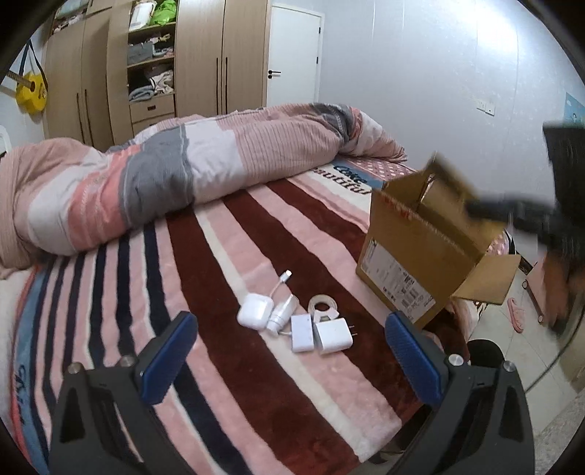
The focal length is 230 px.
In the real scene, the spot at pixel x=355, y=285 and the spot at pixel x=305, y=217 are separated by 200 millimeters, point to point.
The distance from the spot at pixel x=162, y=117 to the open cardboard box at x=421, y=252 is 2097 millimeters.
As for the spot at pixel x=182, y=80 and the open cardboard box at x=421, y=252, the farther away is the spot at pixel x=182, y=80.
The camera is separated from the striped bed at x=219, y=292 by 330 millimeters.
